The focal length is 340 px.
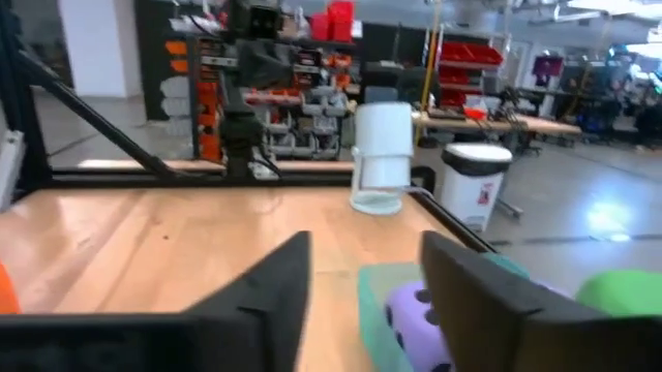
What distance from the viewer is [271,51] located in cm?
46.3

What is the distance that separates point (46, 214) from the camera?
521 millimetres

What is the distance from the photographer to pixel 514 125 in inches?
100.01

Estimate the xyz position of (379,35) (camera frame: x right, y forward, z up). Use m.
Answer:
(0.637, 4.591, 2.096)

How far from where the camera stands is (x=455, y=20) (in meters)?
4.785

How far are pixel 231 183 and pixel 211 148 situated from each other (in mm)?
2100

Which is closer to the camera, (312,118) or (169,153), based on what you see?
(312,118)

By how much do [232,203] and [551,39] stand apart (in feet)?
19.489

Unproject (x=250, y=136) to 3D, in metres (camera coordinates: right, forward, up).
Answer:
(-0.164, 0.667, 0.101)

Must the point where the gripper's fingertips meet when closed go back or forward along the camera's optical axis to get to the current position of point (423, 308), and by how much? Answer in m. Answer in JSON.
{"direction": "forward", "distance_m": 0.162}

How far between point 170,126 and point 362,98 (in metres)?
1.517

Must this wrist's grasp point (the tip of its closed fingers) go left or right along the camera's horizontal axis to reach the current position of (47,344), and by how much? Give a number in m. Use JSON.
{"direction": "left", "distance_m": 0.041}

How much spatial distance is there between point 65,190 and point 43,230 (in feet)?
0.534

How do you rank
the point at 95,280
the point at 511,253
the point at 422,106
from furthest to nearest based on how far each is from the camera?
the point at 422,106, the point at 511,253, the point at 95,280

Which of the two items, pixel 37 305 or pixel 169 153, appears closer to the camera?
pixel 37 305

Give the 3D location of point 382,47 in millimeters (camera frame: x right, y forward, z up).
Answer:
(686, 4636, 1957)

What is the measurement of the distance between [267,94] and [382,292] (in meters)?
2.125

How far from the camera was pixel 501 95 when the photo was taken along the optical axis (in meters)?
2.983

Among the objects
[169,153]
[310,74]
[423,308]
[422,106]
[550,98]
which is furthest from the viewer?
[550,98]

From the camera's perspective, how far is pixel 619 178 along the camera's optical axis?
4.120m

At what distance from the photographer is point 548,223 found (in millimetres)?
2721

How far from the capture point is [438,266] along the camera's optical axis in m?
0.090

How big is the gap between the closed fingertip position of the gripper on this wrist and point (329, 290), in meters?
0.321

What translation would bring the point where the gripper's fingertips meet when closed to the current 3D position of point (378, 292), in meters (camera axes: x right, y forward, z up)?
(0.032, 0.209, -0.082)

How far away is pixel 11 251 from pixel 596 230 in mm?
3371

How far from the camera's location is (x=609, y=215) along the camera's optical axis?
298.9cm

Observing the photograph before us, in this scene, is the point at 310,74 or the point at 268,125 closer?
the point at 310,74
